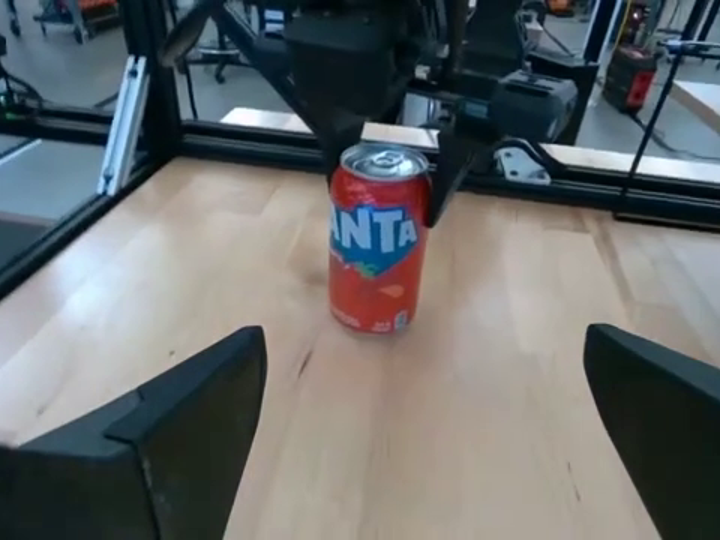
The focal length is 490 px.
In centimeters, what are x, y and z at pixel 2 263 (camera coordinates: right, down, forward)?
(-27.7, -0.5, 38.6)

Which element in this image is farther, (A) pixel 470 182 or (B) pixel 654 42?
(B) pixel 654 42

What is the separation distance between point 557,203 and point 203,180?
38.4cm

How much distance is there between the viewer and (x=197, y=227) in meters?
0.45

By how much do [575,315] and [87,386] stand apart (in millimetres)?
342

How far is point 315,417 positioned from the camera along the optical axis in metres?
0.29

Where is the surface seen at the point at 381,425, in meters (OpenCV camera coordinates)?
(0.013, 0.091, 0.286)

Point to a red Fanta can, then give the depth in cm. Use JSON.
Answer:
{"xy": [378, 239], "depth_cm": 29.9}

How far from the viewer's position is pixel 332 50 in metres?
0.21

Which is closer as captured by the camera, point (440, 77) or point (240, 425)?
point (240, 425)

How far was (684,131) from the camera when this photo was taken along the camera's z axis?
303.6cm

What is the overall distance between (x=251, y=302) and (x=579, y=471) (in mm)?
244

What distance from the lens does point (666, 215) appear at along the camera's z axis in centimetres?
50.4

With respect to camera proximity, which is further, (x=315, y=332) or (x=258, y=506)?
(x=315, y=332)

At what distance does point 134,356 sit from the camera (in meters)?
0.32

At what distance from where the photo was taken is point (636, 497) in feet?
0.84

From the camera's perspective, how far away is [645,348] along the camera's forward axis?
0.09 metres

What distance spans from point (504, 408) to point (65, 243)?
0.38 meters
